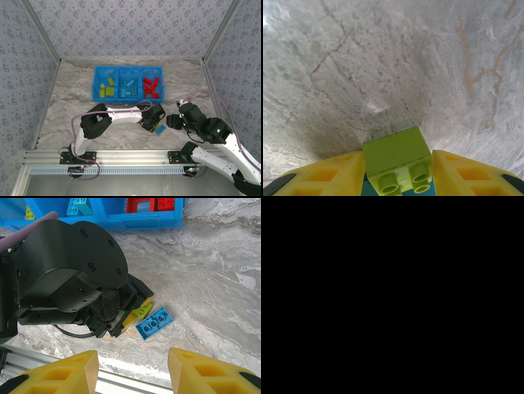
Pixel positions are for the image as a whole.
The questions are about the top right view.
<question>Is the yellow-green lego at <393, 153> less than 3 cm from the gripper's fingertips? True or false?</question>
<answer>true</answer>
